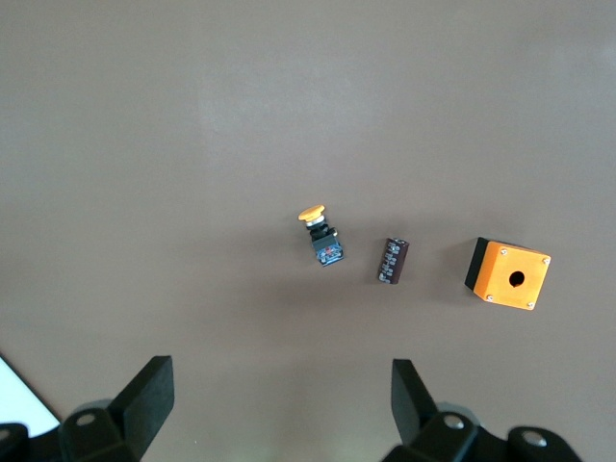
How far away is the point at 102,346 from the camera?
0.57 meters

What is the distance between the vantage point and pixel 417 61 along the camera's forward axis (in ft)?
1.61

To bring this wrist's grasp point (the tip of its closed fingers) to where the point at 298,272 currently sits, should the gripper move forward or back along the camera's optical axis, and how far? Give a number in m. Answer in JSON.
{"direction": "forward", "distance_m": 0.386}

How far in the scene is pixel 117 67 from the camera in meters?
0.49

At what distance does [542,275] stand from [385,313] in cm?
21.7

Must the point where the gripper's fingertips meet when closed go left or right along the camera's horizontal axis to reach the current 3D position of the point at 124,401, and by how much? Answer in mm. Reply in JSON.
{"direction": "left", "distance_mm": 48}

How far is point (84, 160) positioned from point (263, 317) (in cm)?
33.8

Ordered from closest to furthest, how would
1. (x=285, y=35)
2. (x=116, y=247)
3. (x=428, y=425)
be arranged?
(x=428, y=425) → (x=285, y=35) → (x=116, y=247)

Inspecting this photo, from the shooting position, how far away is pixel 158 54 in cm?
48.7

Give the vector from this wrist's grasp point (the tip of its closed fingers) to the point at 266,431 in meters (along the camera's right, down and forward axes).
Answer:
(-0.061, 0.266, 0.441)

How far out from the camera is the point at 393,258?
519 millimetres

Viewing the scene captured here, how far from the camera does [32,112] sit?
19.73 inches

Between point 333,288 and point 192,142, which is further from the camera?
point 333,288

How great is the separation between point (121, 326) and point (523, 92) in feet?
2.19

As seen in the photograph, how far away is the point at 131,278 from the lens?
55.0 cm

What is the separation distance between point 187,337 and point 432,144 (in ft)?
1.51

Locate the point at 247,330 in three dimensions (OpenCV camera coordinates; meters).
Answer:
(-0.095, 0.150, 0.568)

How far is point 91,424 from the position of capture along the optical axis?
10.4 centimetres

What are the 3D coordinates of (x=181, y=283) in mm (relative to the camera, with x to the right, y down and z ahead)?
(-191, 76, 552)

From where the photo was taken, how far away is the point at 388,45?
487 millimetres

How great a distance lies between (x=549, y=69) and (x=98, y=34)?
598 mm

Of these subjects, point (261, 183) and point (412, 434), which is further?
point (261, 183)

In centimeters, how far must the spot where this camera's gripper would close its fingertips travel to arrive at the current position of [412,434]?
6.3

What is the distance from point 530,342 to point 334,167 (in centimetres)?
40.9

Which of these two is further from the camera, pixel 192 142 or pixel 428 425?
pixel 192 142

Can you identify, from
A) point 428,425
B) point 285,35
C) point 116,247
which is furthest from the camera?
point 116,247

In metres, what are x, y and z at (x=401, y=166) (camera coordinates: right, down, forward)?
(0.128, -0.091, 0.519)
